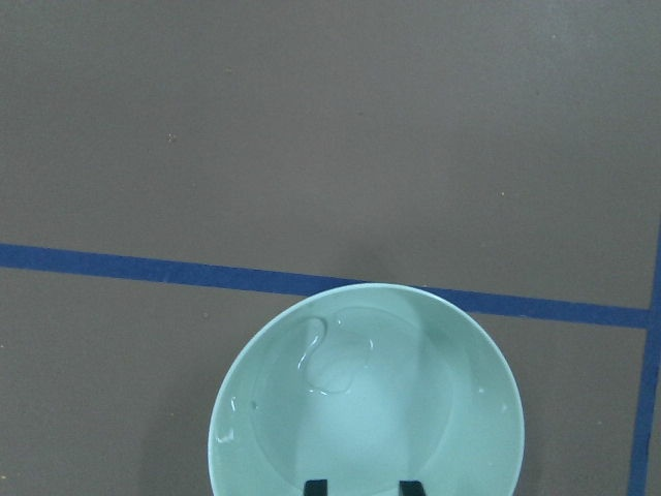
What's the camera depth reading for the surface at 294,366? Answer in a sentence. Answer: The camera's distance to the surface at 294,366 comes out to 21.0 centimeters.
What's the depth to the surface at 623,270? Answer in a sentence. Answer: As far as I can tell, the surface at 623,270 is 23.7 centimeters from the camera.
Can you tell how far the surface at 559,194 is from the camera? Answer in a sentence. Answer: From the viewpoint of this photo, the surface at 559,194 is 23.2 centimeters away.
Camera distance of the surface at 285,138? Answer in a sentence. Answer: Looking through the camera, the surface at 285,138 is about 21.6 centimeters away.
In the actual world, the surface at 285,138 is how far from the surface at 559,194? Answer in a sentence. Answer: In the real scene, the surface at 285,138 and the surface at 559,194 are separated by 13.4 centimeters, point to point.
